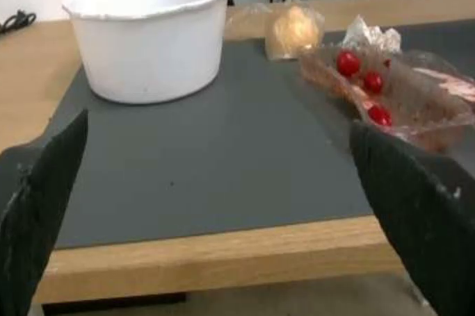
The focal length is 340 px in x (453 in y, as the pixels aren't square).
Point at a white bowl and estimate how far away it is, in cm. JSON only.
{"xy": [148, 32], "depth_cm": 37.9}
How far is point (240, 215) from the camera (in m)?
0.268
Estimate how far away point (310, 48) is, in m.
0.458
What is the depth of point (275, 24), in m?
0.512
